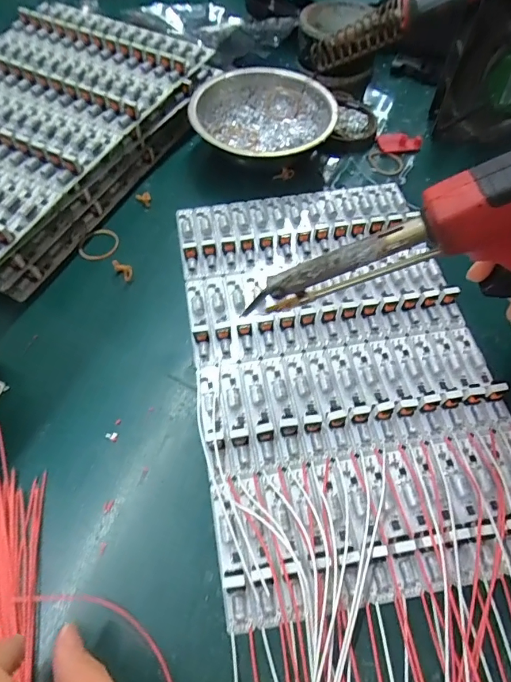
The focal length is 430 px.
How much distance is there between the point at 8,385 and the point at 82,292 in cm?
8.4

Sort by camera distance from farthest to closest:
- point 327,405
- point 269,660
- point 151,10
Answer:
1. point 151,10
2. point 327,405
3. point 269,660

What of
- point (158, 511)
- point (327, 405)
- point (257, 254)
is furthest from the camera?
point (257, 254)

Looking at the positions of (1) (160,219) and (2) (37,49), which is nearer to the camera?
(1) (160,219)

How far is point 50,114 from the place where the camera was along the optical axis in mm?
360

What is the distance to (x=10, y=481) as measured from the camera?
25.3 cm

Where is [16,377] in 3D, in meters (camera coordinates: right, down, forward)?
(-0.161, 0.025, 0.286)

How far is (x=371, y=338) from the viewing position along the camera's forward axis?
299mm

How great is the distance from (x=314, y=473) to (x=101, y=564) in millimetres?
128

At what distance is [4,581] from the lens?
225 mm

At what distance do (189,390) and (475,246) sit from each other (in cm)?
18.5

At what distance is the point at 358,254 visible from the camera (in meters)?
0.21

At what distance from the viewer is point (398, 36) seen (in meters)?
0.37

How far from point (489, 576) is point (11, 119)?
464mm

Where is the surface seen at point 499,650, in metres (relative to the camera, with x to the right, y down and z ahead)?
(0.121, 0.153, 0.211)

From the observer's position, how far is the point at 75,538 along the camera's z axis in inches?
9.47

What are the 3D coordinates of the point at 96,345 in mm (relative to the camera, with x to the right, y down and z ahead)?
(-112, 3, 300)

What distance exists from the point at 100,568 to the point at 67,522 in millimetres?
34

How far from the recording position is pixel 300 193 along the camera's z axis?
1.211ft

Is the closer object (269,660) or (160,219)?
(269,660)

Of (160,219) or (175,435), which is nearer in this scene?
(175,435)

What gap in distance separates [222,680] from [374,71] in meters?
0.55

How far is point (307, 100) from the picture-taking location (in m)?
0.41
